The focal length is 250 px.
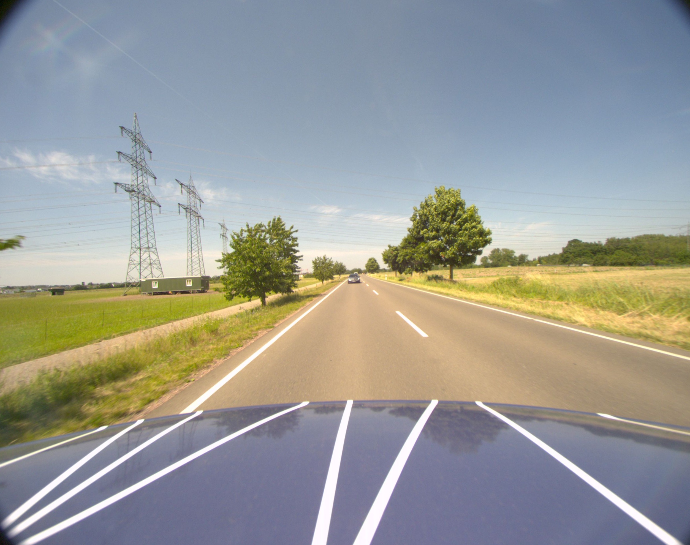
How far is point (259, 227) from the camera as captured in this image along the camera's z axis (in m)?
14.9

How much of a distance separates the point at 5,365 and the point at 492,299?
19.9 meters

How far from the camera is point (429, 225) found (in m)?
24.5

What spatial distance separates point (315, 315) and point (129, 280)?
2613 inches

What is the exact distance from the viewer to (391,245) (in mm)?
39055

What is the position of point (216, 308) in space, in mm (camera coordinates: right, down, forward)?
(-11185, 3115, 22001)

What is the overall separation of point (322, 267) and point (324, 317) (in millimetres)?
35416

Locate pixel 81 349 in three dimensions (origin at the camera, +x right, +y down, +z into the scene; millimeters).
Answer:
(-11057, 3219, 10746)

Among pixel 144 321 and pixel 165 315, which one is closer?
pixel 144 321

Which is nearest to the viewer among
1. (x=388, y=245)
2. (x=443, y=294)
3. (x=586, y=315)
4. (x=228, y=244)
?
(x=586, y=315)

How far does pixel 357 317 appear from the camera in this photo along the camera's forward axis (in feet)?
30.8

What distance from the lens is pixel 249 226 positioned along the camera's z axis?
1504 cm

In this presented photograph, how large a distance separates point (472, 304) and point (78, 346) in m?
17.6

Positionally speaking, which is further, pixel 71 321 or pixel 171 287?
pixel 171 287

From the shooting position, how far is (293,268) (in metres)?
16.1

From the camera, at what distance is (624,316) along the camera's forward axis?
6972 mm

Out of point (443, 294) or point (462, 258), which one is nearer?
point (443, 294)

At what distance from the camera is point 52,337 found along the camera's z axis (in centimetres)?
1327

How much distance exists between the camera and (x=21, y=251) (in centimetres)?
335

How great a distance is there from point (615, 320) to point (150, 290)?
6358 cm

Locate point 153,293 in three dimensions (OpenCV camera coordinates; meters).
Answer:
(-38.71, 4.23, 51.55)

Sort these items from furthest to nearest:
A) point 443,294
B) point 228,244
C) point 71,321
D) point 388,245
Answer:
point 388,245, point 71,321, point 443,294, point 228,244

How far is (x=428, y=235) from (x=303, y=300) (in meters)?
13.5
